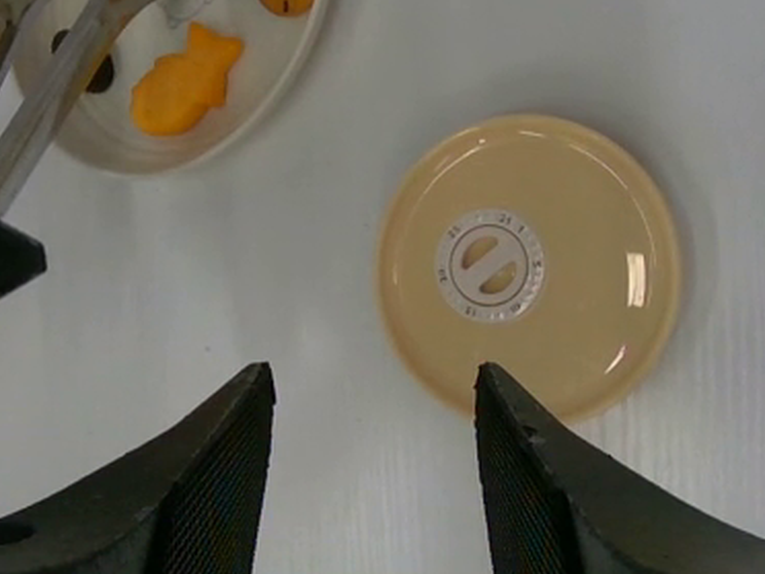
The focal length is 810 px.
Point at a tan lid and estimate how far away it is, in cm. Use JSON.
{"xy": [591, 223], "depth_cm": 28.5}
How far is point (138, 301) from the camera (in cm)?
39.8
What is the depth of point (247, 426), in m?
0.12
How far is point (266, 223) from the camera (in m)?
0.36
